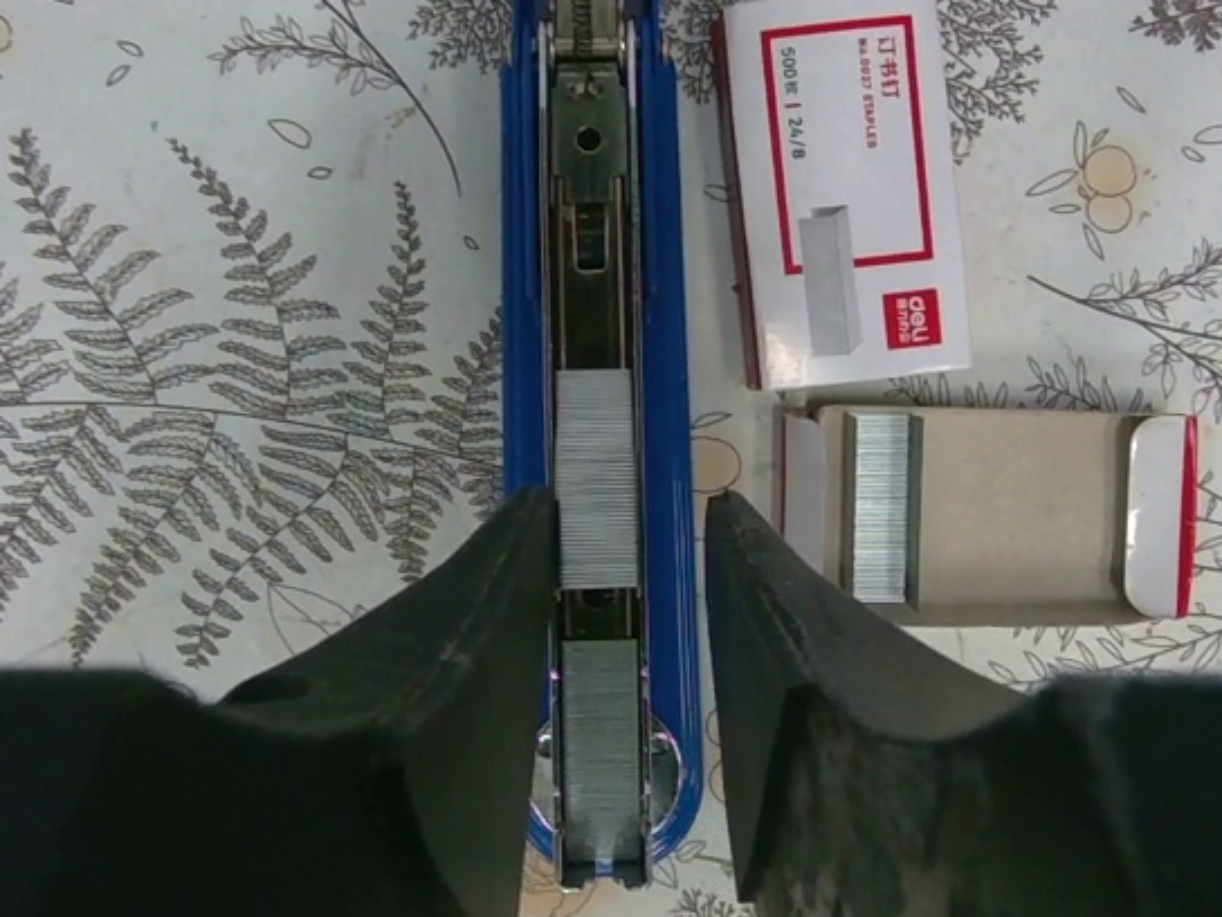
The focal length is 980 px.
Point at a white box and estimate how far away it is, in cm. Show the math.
Pixel: (832, 82)
Opposite edges: (732, 197), (951, 176)
Span in the image = sqrt((951 - 732)^2 + (197 - 176)^2) = 220 px
Real span ≈ 3.9 cm
Distance = focal length * real span / span in the image = 980 * 3.9 / 220 = 17.4 cm
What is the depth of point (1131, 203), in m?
0.18
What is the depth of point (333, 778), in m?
0.05
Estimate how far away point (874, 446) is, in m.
0.18
